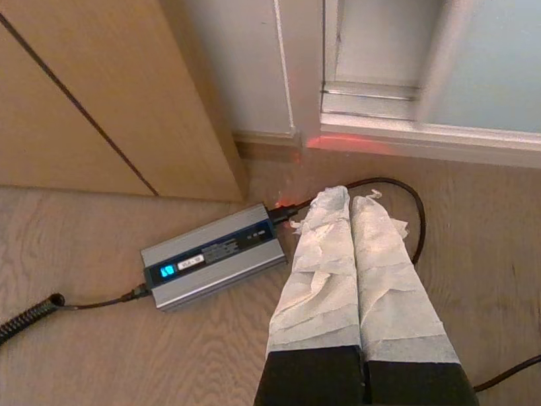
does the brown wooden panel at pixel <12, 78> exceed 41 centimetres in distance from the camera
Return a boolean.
true
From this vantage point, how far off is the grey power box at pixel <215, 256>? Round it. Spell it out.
seventy-one centimetres
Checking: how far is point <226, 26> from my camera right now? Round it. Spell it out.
fifty-six centimetres
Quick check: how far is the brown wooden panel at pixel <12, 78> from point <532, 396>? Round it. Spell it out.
eighty-three centimetres
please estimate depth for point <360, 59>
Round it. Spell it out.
eighty centimetres
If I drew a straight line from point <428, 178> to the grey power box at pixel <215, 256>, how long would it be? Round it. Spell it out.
forty-one centimetres
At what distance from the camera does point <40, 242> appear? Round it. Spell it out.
eighty-one centimetres
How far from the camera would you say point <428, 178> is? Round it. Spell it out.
seventy-eight centimetres
